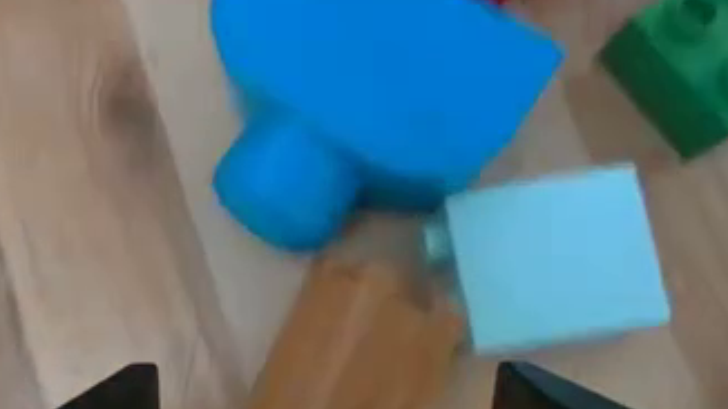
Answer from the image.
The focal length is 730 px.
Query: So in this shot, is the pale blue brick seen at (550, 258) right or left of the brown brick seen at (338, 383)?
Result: right
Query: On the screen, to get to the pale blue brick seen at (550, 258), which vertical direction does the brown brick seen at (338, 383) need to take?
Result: up
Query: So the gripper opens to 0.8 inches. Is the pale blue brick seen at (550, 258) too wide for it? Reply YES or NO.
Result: YES
